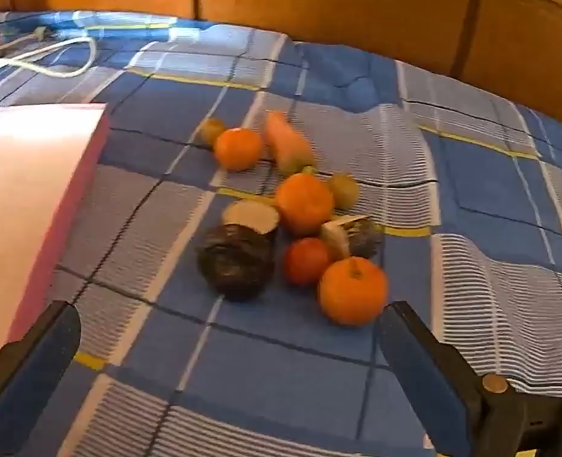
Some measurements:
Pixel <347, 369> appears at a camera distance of 188 millimetres.
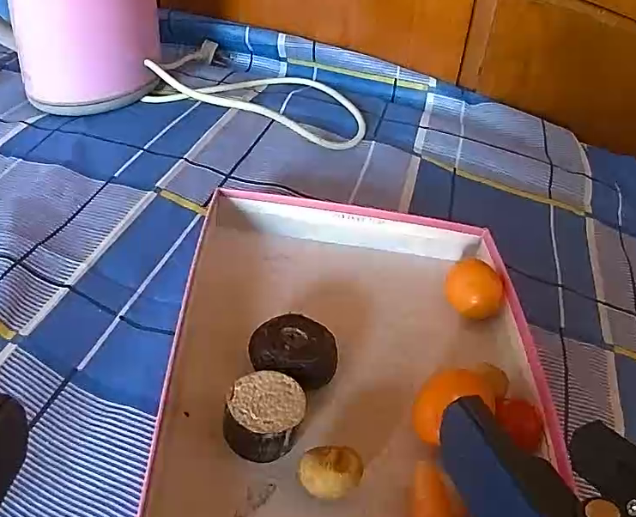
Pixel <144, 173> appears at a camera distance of 381 millimetres.
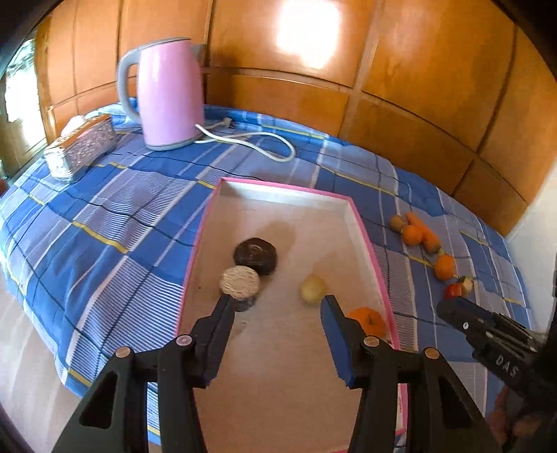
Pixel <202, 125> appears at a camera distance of 404 millimetres.
